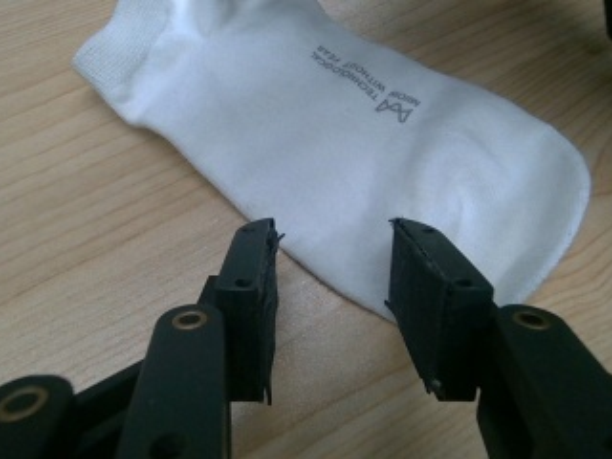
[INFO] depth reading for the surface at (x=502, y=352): 6.5 centimeters.
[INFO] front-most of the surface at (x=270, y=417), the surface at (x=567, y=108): The surface at (x=270, y=417).
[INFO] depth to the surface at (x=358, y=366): 10.7 centimeters.
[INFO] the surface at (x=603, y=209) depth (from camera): 12.7 centimeters.
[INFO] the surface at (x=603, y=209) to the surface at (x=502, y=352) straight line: 9.0 centimeters.
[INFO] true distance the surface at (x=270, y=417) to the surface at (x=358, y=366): 2.5 centimeters.
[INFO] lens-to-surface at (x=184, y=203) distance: 12.5 centimeters.
